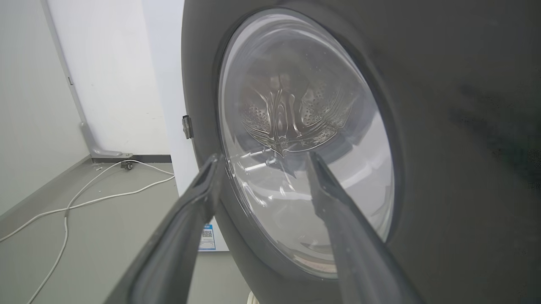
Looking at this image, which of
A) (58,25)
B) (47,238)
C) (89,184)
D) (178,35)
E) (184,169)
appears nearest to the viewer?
(178,35)

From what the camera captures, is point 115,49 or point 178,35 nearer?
point 178,35

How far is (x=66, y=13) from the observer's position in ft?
2.648

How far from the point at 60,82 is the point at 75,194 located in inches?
20.30

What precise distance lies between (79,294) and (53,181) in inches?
24.86

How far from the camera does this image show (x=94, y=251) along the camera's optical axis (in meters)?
0.665

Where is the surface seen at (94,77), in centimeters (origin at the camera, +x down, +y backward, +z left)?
(-31.9, -94.1, 82.2)

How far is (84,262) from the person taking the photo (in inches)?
24.64

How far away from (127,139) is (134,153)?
0.282 feet

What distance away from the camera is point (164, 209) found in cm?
84.6

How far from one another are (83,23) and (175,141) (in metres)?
0.848

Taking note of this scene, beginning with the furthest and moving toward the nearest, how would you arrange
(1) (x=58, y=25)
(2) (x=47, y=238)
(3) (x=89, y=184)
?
(3) (x=89, y=184), (1) (x=58, y=25), (2) (x=47, y=238)

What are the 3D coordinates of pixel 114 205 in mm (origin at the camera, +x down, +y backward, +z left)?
(257, -864, 661)

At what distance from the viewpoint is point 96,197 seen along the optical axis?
0.905 meters

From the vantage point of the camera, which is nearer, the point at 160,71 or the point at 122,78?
the point at 160,71

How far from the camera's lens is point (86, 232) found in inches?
28.79

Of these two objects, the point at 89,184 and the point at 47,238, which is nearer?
the point at 47,238

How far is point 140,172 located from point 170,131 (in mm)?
801

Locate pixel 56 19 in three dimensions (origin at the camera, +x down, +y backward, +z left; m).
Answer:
(-0.538, -0.816, 0.907)

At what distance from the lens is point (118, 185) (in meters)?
0.983

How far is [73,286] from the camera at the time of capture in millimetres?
554

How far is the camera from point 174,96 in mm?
418

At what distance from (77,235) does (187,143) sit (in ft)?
2.158
